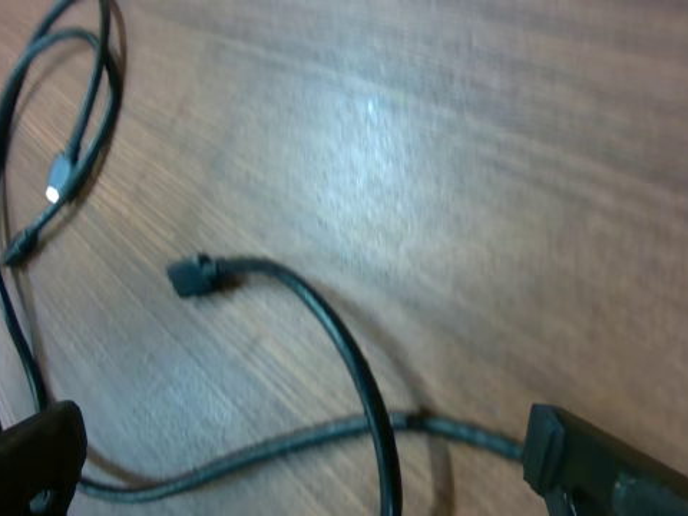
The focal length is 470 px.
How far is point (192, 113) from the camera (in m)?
0.211
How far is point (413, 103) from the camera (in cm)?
15.2
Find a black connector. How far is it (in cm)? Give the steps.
Position in the image: (194, 274)
Endpoints: (189, 259), (201, 294)
Span in pixels = sqrt((201 - 189)^2 + (294 - 259)^2) = 37 px
True span ≈ 1.4 cm
Depth = focal length * true span / span in pixels = 470 * 1.4 / 37 = 17.8 cm
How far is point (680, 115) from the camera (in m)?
0.113
